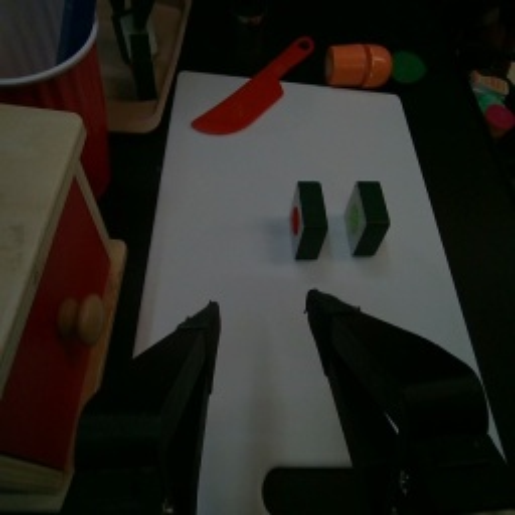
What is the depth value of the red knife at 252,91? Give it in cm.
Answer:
34.1 centimeters
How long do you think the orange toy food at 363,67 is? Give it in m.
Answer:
0.074 meters
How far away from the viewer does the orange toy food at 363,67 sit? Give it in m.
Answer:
0.347 meters
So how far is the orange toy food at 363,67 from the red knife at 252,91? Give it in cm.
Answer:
12.7 centimeters
